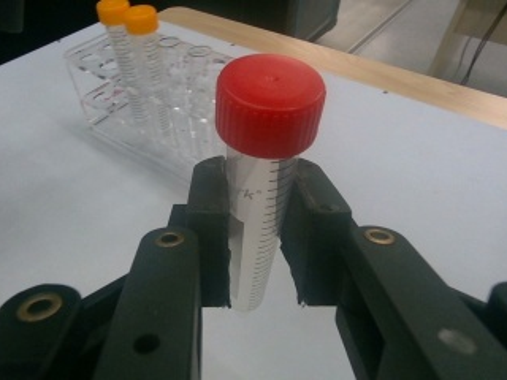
the red cap located at column 270, row 94 width:
1.9 centimetres
